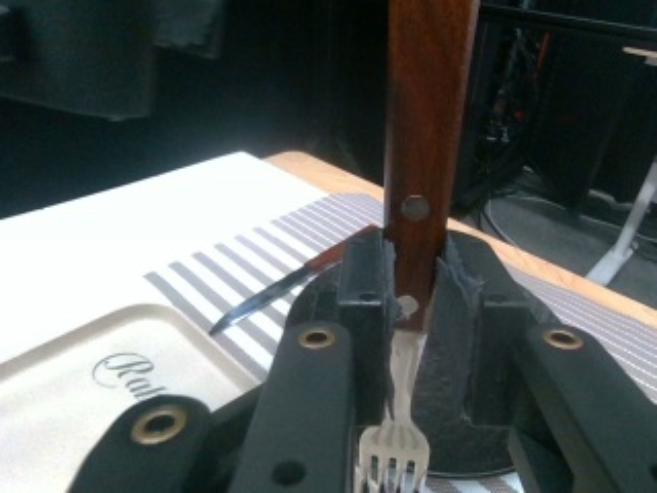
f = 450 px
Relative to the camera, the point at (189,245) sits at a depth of 44.0 cm.
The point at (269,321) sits 35.3 cm from the camera.
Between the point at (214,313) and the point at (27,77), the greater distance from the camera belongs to the point at (214,313).
